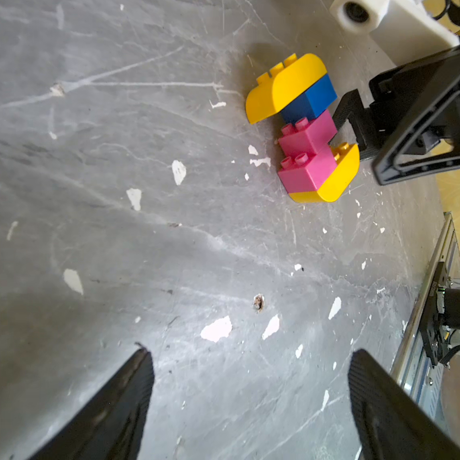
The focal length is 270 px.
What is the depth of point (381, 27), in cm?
17.3
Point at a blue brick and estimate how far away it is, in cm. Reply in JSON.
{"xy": [310, 104], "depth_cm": 19.0}
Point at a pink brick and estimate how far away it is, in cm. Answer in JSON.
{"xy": [307, 137], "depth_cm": 19.2}
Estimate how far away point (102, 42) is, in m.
0.132
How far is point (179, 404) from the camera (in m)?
0.137
